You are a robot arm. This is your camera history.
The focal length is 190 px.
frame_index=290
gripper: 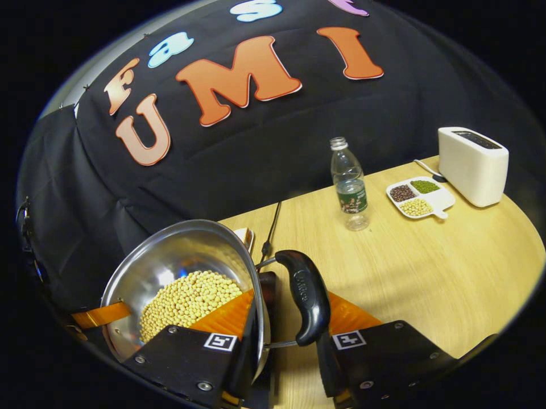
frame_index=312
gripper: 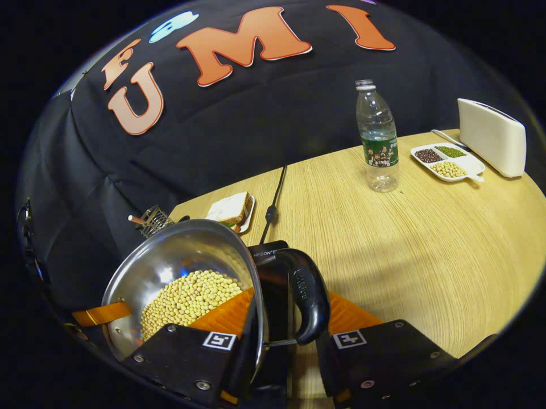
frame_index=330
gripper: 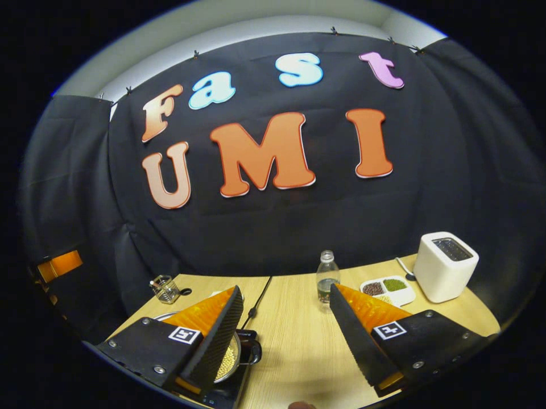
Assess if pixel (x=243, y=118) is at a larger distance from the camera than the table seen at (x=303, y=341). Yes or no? Yes
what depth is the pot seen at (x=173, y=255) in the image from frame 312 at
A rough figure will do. 8 inches
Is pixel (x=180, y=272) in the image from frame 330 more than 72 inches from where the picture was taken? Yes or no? No
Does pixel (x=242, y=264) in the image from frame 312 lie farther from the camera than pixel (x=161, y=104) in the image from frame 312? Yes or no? No
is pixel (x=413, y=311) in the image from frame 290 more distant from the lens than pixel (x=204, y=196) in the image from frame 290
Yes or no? No
